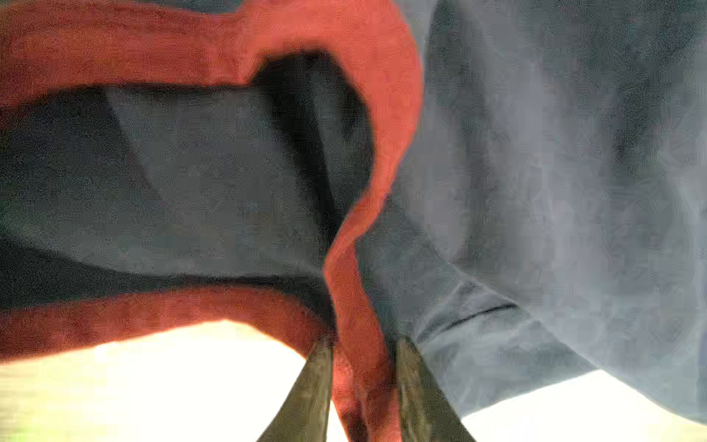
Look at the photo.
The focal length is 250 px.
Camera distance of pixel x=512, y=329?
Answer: 10.8cm
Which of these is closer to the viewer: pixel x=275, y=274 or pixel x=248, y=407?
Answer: pixel x=275, y=274
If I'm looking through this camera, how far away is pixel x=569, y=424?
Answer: 14.6cm
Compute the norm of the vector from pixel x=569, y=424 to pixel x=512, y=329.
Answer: 9.9cm
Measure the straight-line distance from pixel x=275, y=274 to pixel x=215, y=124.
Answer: 5.0cm
